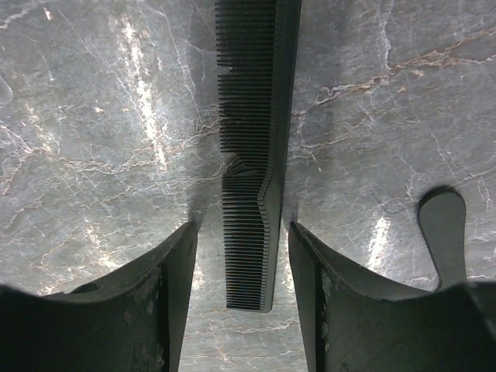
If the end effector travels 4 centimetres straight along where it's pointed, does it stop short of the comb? no
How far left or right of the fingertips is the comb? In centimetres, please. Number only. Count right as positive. 0.6
